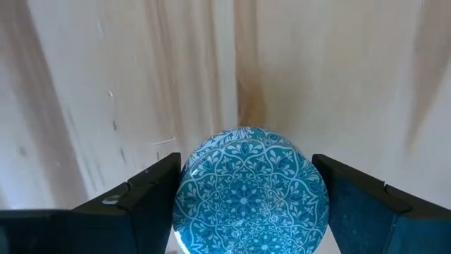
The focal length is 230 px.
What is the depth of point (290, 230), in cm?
8.3
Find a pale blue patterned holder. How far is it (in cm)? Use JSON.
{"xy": [251, 209], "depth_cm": 8.2}
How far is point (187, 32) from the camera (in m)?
0.107
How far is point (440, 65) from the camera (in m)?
0.126
